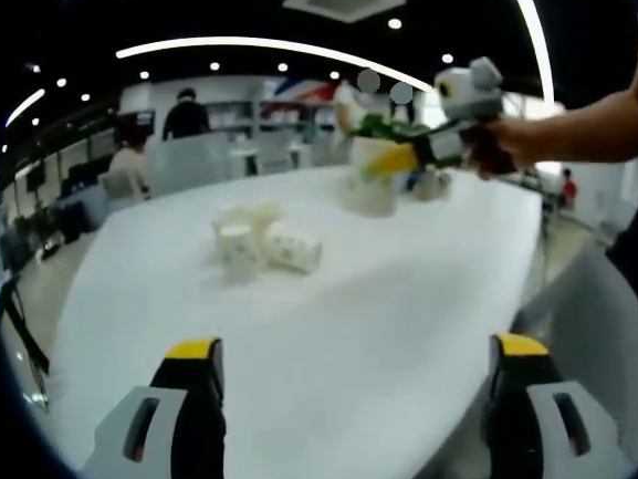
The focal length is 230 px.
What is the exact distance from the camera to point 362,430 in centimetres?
15.3

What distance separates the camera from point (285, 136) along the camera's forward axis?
9.795 ft

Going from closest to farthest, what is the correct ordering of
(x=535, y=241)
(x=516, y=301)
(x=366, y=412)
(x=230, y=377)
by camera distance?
(x=366, y=412), (x=230, y=377), (x=516, y=301), (x=535, y=241)

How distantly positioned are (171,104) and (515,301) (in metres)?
5.642

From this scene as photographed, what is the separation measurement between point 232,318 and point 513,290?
456 millimetres

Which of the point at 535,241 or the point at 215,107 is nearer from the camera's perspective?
the point at 535,241

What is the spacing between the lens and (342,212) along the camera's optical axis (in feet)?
2.153

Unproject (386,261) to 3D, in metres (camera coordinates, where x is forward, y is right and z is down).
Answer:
(0.415, 0.122, 0.040)

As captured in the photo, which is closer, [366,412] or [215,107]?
[366,412]

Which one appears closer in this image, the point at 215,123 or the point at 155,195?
the point at 155,195

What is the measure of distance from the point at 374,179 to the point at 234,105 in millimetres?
5445

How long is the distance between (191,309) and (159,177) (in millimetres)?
938

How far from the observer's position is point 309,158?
9.904 feet

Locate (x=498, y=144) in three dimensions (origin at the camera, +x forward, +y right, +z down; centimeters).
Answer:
(18.9, 19.4, -10.7)

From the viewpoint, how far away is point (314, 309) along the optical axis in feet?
1.008

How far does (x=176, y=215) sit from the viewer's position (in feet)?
2.240

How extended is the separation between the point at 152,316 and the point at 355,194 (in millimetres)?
337

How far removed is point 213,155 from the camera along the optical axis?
3.465 feet

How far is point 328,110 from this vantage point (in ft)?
17.689

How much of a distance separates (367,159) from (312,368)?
22.9cm

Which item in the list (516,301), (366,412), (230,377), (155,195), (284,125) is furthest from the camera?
(284,125)

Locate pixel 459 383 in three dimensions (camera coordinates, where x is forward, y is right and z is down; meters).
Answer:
(0.181, 0.142, 0.153)

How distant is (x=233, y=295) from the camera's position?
1.088 ft
